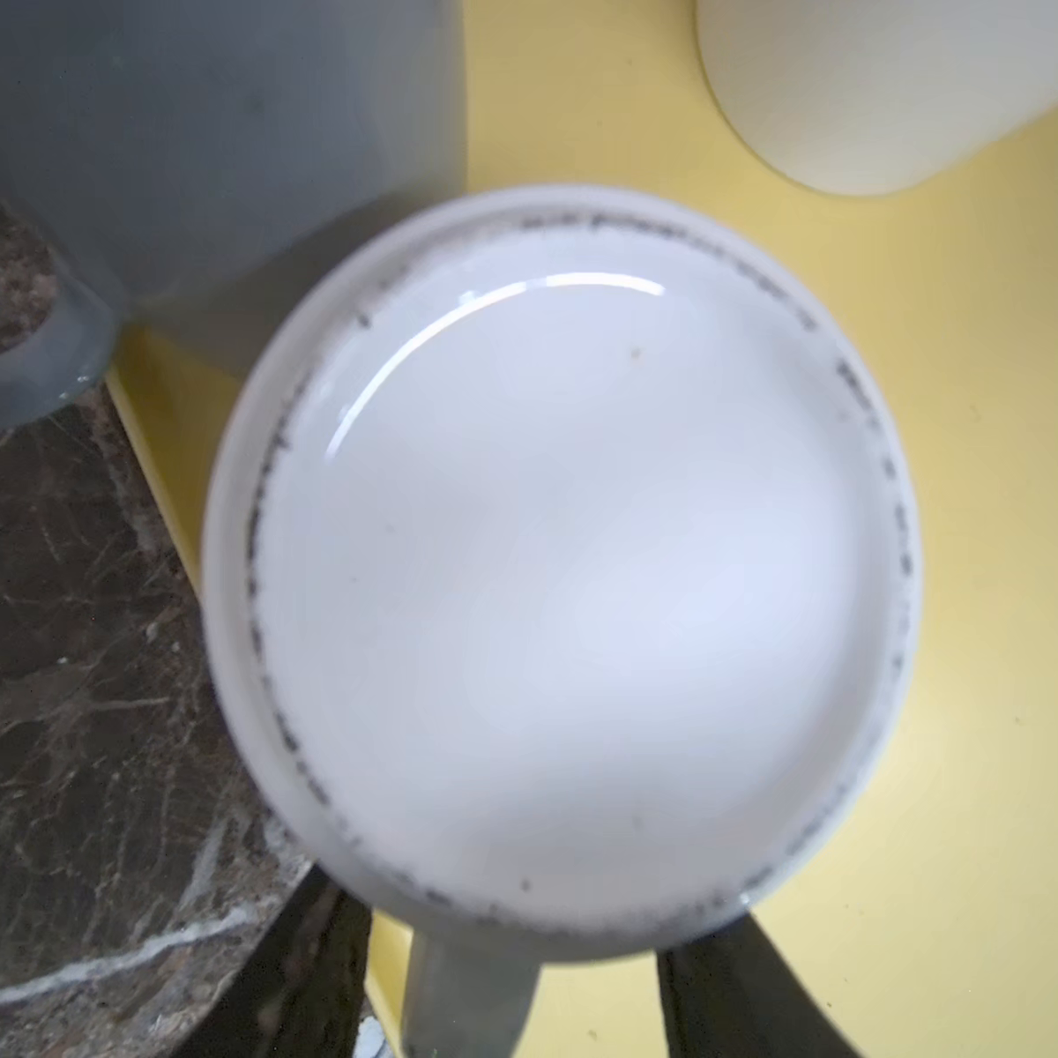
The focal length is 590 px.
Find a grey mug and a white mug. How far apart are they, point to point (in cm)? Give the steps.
Grey mug: pixel (204, 141), depth ≈ 6.5 cm
White mug: pixel (562, 534), depth ≈ 6.2 cm
Difference across the image ≈ 5.7 cm
Depth difference = 6.5 - 6.2 = 0.3 cm
Distance = √(difference across the image² + depth difference²) = √(5.7² + 0.3²) = 5.7 cm
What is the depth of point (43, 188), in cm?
7.2
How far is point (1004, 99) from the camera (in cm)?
11.0
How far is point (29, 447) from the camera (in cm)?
13.6
